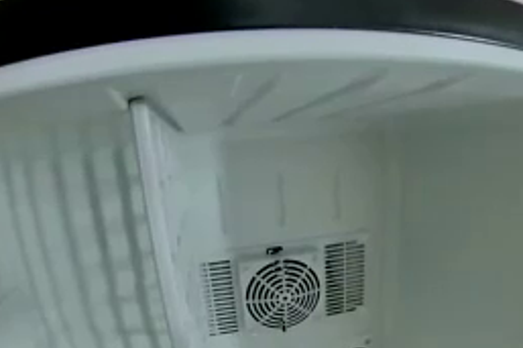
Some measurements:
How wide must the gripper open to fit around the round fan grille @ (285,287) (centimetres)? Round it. 8 cm
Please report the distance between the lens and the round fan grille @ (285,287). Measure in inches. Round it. 12 in
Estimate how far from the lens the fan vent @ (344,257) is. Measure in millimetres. 326 mm
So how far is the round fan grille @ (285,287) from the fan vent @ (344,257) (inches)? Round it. 3 in
